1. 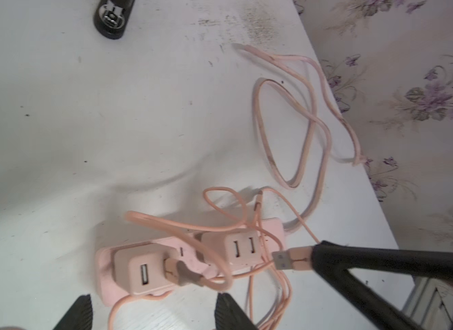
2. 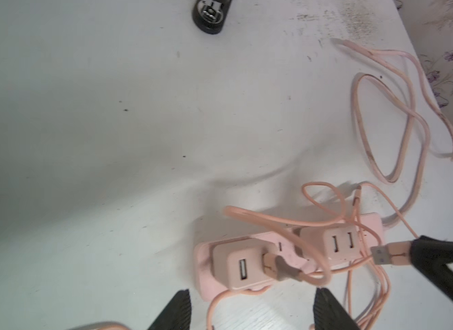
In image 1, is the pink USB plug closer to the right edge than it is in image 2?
no
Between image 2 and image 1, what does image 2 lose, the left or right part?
right
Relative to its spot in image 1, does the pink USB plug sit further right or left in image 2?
right
